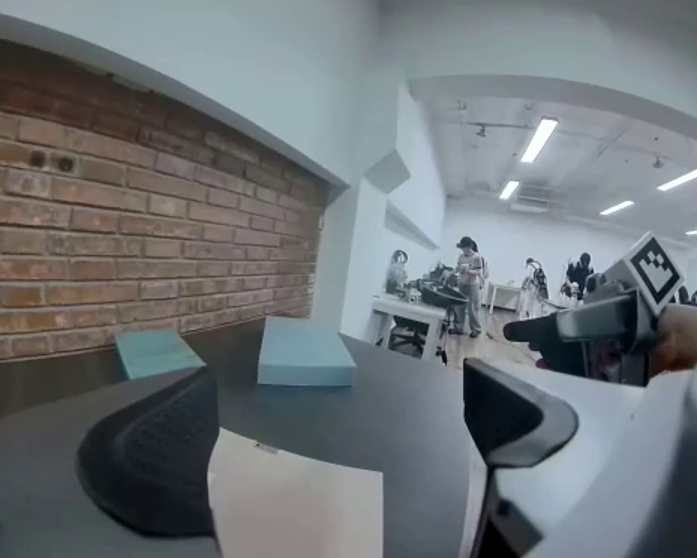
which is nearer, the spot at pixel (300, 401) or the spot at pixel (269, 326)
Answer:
The spot at pixel (300, 401) is in front.
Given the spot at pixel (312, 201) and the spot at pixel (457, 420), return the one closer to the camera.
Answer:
The spot at pixel (457, 420) is closest.
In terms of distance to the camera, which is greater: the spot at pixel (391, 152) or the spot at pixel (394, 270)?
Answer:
The spot at pixel (394, 270) is deeper.
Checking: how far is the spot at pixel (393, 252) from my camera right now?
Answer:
Roughly 241.0cm from the viewpoint.
